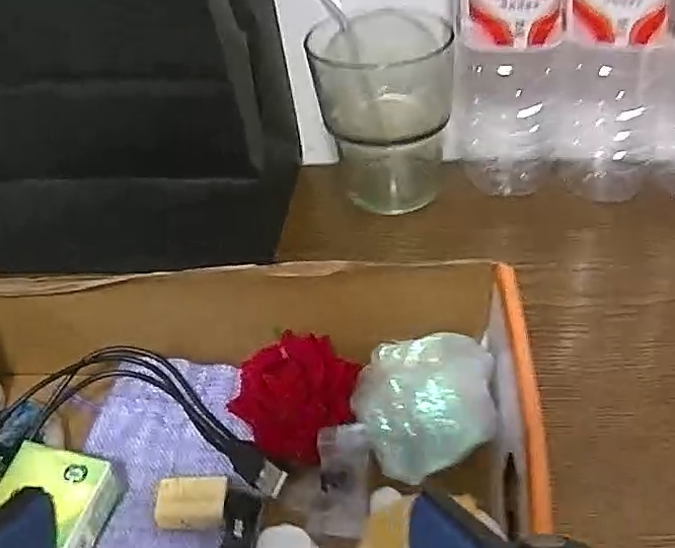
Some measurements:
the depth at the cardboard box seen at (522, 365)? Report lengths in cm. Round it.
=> about 27 centimetres
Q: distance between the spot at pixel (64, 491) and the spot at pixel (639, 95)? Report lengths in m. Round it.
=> about 0.37 metres
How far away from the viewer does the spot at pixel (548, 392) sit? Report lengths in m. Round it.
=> about 0.35 metres
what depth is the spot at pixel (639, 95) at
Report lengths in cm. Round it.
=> about 41 centimetres
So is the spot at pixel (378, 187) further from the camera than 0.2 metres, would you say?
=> yes
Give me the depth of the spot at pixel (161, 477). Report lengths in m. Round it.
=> about 0.32 metres
